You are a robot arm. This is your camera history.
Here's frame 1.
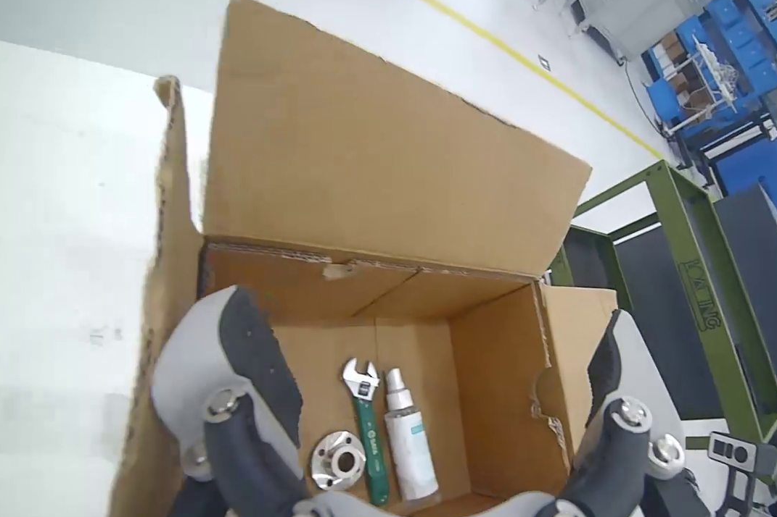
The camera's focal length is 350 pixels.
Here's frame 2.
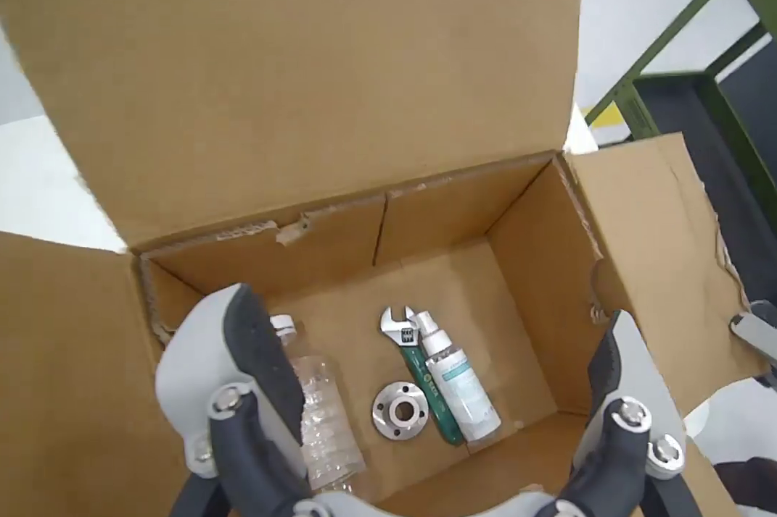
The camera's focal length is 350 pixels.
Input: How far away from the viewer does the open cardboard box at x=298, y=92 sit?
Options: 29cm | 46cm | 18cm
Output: 18cm
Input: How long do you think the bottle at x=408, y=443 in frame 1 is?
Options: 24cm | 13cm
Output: 13cm
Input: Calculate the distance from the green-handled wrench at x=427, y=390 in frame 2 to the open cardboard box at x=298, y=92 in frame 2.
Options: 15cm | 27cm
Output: 27cm
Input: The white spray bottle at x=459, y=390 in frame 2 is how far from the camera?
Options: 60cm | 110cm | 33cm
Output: 33cm
